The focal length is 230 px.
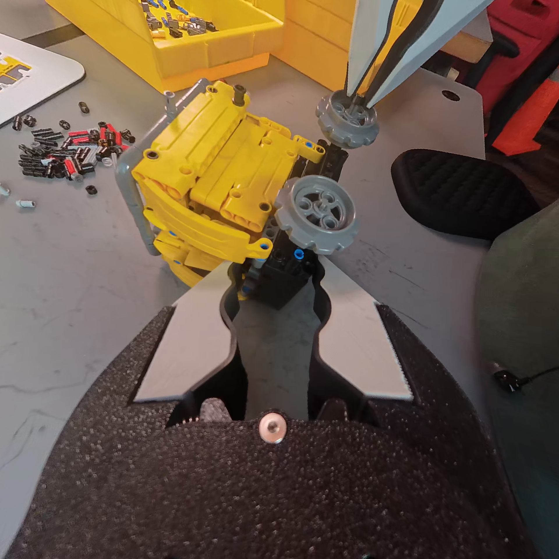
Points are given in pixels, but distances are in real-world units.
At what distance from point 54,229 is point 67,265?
36mm

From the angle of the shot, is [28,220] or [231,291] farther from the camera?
[28,220]

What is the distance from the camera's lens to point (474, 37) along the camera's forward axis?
0.431 meters

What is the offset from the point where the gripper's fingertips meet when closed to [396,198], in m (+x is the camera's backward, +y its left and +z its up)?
(-0.121, -0.137, 0.080)

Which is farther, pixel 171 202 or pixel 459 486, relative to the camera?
pixel 171 202

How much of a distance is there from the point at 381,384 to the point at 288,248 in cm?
7.4

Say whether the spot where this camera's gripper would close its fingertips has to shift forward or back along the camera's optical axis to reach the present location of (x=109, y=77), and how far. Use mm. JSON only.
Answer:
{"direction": "forward", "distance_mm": 130}

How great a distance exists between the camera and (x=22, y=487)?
0.117 m

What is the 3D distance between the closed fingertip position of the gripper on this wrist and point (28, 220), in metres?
0.200

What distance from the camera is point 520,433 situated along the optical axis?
0.155 metres

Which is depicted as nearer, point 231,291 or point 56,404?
point 231,291

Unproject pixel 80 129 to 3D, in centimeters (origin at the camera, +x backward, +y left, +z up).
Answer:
(-23.6, 20.0, 15.1)

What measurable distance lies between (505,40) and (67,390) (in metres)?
1.246

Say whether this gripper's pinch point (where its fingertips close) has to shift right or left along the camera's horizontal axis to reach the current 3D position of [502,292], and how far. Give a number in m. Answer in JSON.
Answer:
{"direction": "right", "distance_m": 0.199}

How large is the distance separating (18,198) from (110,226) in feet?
0.243

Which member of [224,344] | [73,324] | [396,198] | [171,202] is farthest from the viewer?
[396,198]

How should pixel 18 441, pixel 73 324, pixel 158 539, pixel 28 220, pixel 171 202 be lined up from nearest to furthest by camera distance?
1. pixel 158 539
2. pixel 171 202
3. pixel 18 441
4. pixel 73 324
5. pixel 28 220

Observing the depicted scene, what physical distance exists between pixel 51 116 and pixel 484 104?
1270 millimetres

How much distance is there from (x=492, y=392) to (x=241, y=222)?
22.3 cm

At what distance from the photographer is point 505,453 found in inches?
6.32

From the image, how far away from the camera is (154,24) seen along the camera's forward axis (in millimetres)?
342

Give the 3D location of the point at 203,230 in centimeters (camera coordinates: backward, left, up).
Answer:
(-10.3, 3.3, 2.1)

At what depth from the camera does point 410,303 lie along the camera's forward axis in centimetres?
21.0

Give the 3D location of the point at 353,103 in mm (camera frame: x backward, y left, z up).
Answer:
(-132, -41, 99)

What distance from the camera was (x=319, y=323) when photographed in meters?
0.186

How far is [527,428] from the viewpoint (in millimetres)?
153

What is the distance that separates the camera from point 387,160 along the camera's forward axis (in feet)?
1.008
